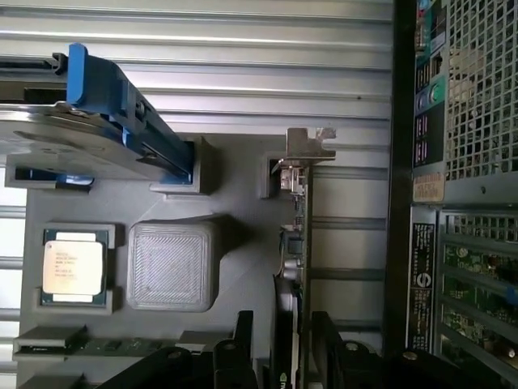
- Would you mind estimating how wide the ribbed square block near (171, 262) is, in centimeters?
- 2.9 centimeters
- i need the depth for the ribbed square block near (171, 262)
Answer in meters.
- 0.101 meters
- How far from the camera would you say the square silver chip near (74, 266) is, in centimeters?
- 22.5 centimeters
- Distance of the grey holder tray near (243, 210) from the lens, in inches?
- 9.6 inches
